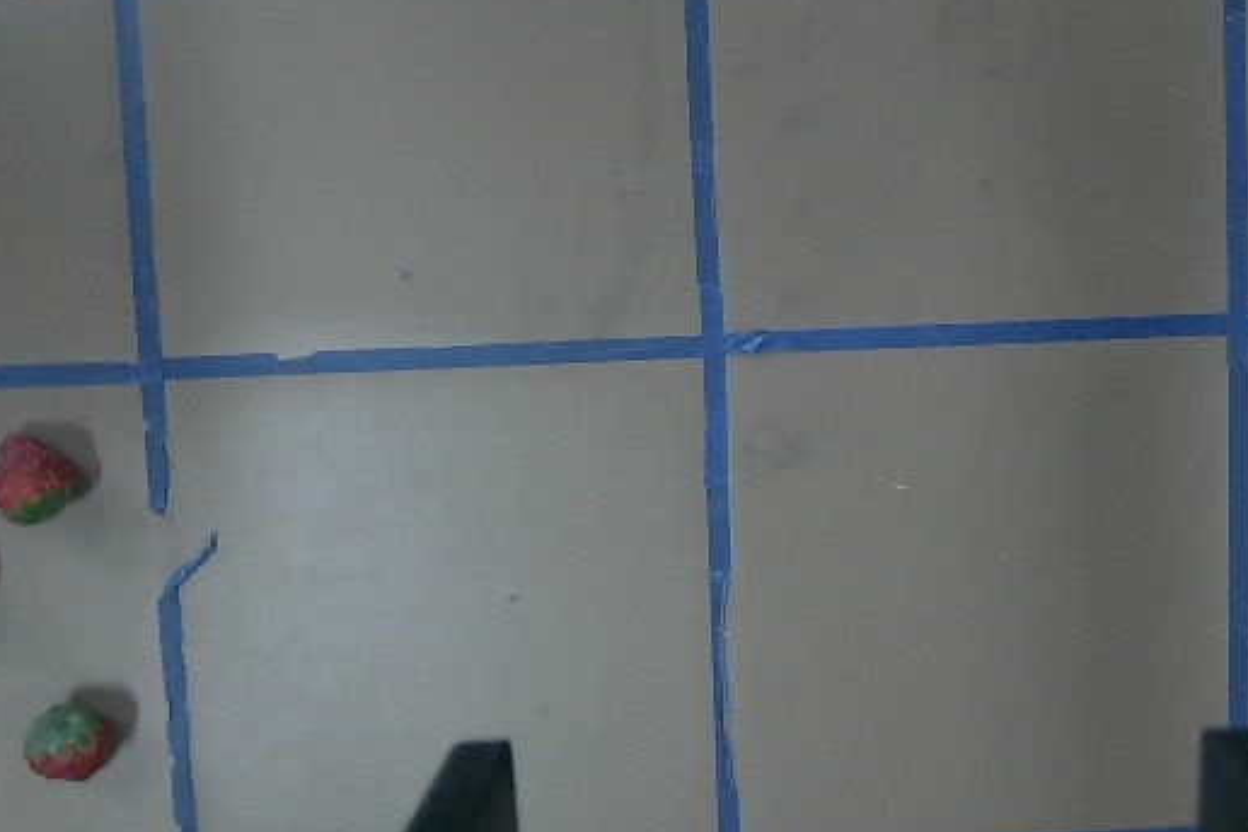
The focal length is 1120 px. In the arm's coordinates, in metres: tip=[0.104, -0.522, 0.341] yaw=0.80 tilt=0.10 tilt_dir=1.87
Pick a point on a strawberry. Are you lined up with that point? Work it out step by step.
Strawberry: pixel (32, 480)
Where the gripper would land: (764, 477)
Error right in the picture ~ -0.311 m
Error up in the picture ~ 0.010 m
Picture right, in the arm's axes = (cos(yaw), sin(yaw)) = (cos(0.80), sin(0.80)) = (0.697, 0.717)
Picture up, in the arm's axes = (-sin(yaw), cos(yaw)) = (-0.717, 0.697)
Move = error right * picture right + error up * picture up = -0.311 * (0.697, 0.717) + 0.010 * (-0.717, 0.697) = (-0.224, -0.216) m
Target = tip + move = (0.104, -0.522) + (-0.224, -0.216) = (-0.120, -0.738) m
Length of the move = sqrt((-0.224)**2 + (-0.216)**2) = 0.311 m
Lined up (within 0.02 m)? 0.311 >= 0.02, so no
